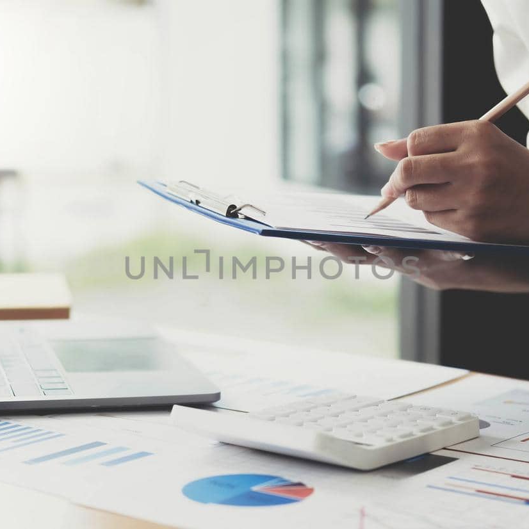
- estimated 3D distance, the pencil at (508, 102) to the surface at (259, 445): 26.4 centimetres
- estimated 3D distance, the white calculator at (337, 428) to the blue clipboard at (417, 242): 11.5 centimetres
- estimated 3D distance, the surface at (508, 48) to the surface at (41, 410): 45.6 centimetres
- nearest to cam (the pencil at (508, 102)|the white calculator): the white calculator
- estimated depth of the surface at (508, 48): 101.5 centimetres
